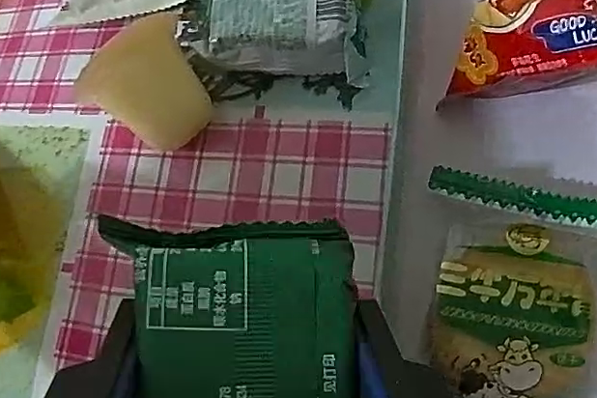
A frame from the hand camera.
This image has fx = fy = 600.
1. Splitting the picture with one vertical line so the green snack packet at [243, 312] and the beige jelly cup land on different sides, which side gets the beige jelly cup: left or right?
left
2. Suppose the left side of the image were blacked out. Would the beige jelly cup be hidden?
yes
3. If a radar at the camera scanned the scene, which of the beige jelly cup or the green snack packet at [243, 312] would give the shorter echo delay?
the green snack packet
